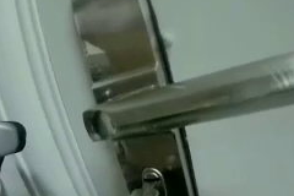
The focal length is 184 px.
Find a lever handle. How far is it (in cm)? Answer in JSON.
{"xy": [231, 91], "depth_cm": 6.7}
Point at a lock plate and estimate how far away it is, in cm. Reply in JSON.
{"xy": [115, 22], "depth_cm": 14.1}
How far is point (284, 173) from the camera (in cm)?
12.0
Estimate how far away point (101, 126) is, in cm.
10.2
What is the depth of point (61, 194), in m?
0.237
